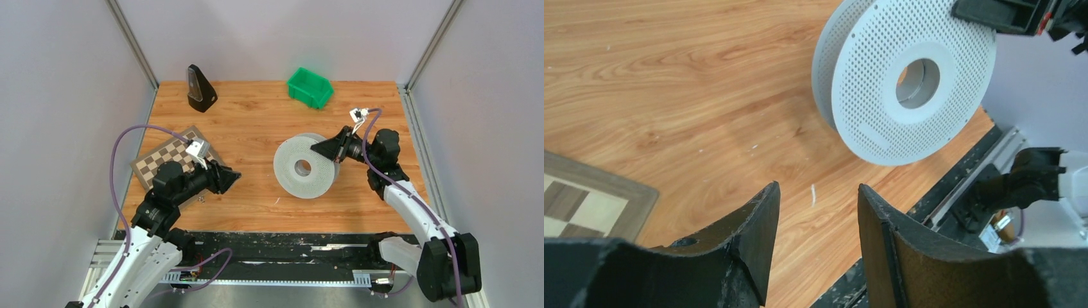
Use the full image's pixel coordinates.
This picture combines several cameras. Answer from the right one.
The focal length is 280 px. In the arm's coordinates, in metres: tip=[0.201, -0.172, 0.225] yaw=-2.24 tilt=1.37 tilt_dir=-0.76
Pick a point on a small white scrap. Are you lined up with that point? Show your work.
Small white scrap: at (813, 194)
Going straight down, the gripper lands at: (742, 245)
Gap right in the picture ≈ 0.091 m
Gap up in the picture ≈ 0.076 m
Picture right, in the arm's axes = (cos(yaw), sin(yaw)) = (cos(-2.24), sin(-2.24)) = (-0.620, -0.784)
Picture up, in the arm's axes = (-sin(yaw), cos(yaw)) = (0.784, -0.620)
Move = gap right * picture right + gap up * picture up = 0.091 * (-0.620, -0.784) + 0.076 * (0.784, -0.620) = (0.003, -0.118) m
New position = tip + move = (0.201, -0.172) + (0.003, -0.118) = (0.204, -0.290) m
Distance to move = sqrt(0.003^2 + (-0.118)^2) = 0.118 m
Lined up (within 0.02 m)? 0.118 >= 0.02, so no
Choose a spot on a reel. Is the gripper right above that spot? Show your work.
Reel: at (910, 84)
Going straight down, the gripper lands at: (742, 245)
Gap right in the picture ≈ 0.144 m
Gap up in the picture ≈ 0.171 m
Picture right, in the arm's axes = (cos(yaw), sin(yaw)) = (cos(-2.24), sin(-2.24)) = (-0.620, -0.784)
Picture up, in the arm's axes = (-sin(yaw), cos(yaw)) = (0.784, -0.620)
Move = gap right * picture right + gap up * picture up = 0.144 * (-0.620, -0.784) + 0.171 * (0.784, -0.620) = (0.045, -0.219) m
New position = tip + move = (0.201, -0.172) + (0.045, -0.219) = (0.246, -0.391) m
Distance to move = sqrt(0.045^2 + (-0.219)^2) = 0.224 m
Lined up (within 0.02 m)? 0.224 >= 0.02, so no
